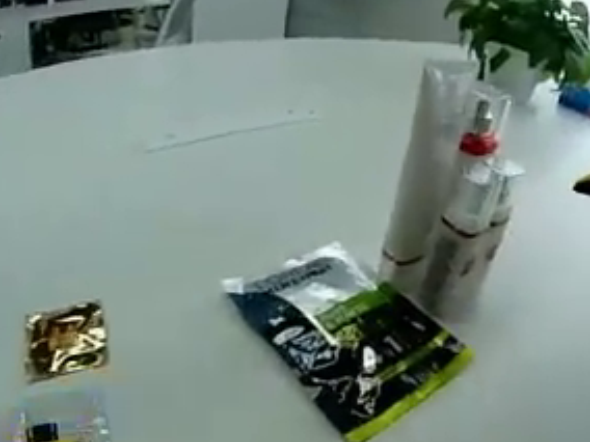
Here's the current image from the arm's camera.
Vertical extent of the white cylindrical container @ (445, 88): 17.8 centimetres
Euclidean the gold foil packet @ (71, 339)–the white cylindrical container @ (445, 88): 30.8 centimetres
